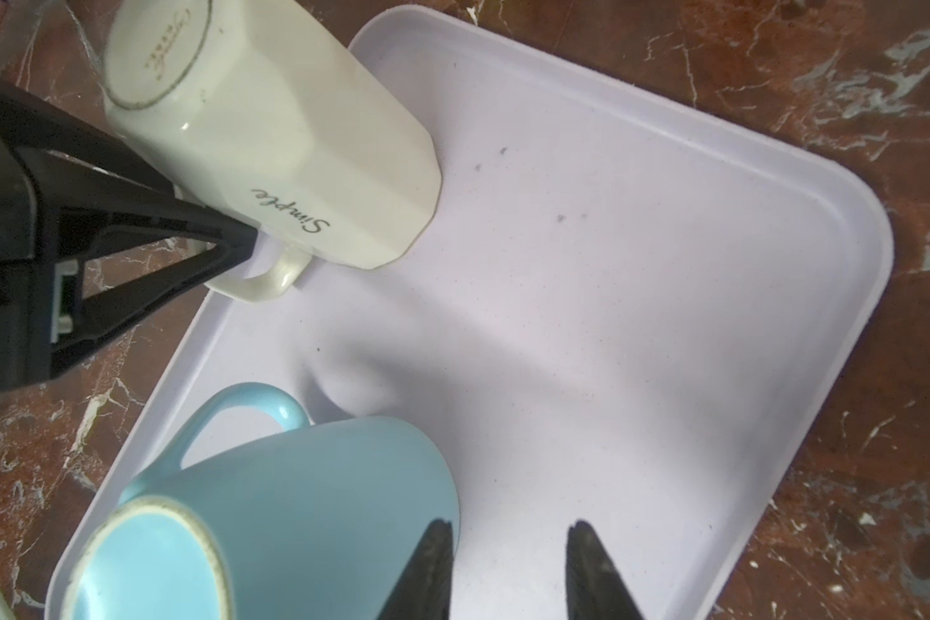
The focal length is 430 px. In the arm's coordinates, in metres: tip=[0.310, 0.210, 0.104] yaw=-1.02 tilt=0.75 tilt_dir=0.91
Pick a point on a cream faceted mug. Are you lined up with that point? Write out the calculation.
Cream faceted mug: at (277, 127)
Going straight down, the gripper lands at: (566, 471)
Offset right in the image ≈ -0.077 m
Offset up in the image ≈ 0.110 m
Image right, in the arm's axes = (cos(yaw), sin(yaw)) = (cos(-1.02), sin(-1.02)) = (0.523, -0.852)
Image up, in the arm's axes = (-sin(yaw), cos(yaw)) = (0.852, 0.523)
Move = offset right × image right + offset up × image up = -0.077 × (0.523, -0.852) + 0.110 × (0.852, 0.523) = (0.053, 0.123) m
Target = tip + move = (0.310, 0.210) + (0.053, 0.123) = (0.363, 0.333) m
Distance to move = √(0.053² + 0.123²) = 0.134 m
Lined up (within 0.02 m)? 0.134 ≥ 0.02, so no
